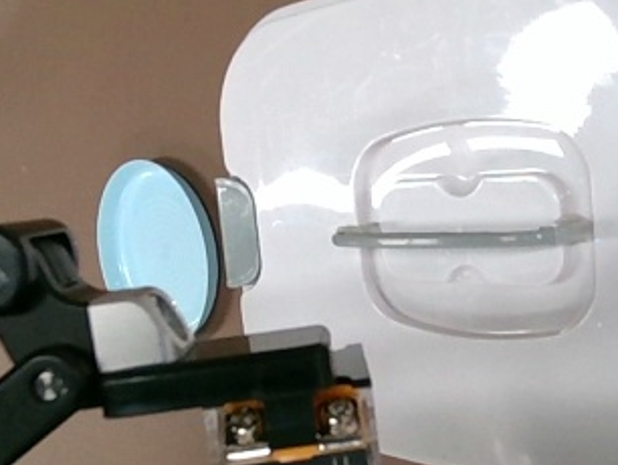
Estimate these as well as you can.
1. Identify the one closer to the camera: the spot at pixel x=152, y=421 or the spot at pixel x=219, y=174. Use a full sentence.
Weighing the spot at pixel x=152, y=421 against the spot at pixel x=219, y=174 for camera distance, the nearer is the spot at pixel x=219, y=174.
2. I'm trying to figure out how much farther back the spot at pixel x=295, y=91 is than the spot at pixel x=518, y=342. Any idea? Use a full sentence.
The spot at pixel x=295, y=91 is more remote from the camera than the spot at pixel x=518, y=342 by 0.069 m.
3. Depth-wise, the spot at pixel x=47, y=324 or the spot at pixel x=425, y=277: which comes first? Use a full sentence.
Between the spot at pixel x=47, y=324 and the spot at pixel x=425, y=277, the one more in the foreground is the spot at pixel x=47, y=324.
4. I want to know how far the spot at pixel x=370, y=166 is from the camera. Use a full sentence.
Looking through the camera, the spot at pixel x=370, y=166 is about 0.383 m away.
